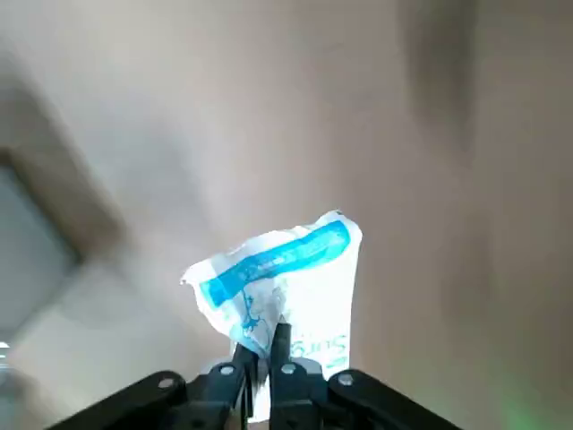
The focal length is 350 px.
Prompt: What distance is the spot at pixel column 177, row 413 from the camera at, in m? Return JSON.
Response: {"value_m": 0.084}

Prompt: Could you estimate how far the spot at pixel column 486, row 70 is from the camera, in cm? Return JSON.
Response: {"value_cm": 26.7}

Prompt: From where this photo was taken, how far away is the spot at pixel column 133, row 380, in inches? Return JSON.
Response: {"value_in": 19.8}

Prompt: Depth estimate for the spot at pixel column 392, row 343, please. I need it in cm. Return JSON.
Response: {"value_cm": 42.8}

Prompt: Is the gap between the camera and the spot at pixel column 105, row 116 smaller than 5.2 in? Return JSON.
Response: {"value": false}

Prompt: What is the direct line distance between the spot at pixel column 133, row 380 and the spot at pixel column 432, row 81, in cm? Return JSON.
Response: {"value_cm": 53.8}

